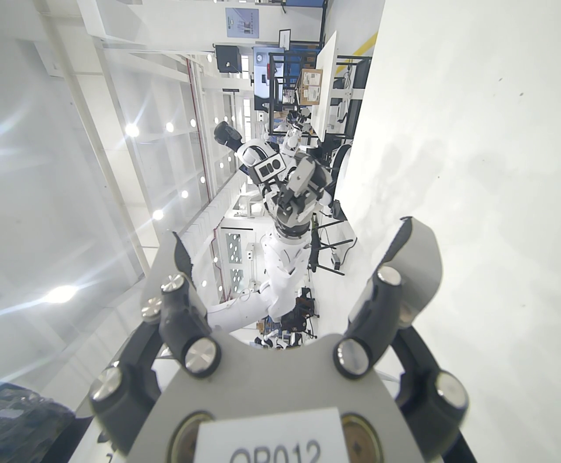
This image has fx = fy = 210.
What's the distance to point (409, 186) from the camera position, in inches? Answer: Somewhere near 11.1 inches.
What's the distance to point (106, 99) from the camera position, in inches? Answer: Somewhere near 127.0 inches.
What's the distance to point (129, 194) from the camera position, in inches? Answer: Somewhere near 150.6 inches.
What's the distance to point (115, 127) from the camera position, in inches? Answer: Somewhere near 132.0 inches.
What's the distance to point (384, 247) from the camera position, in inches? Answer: Somewhere near 13.4 inches.
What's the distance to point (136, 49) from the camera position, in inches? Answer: Somewhere near 158.2 inches.
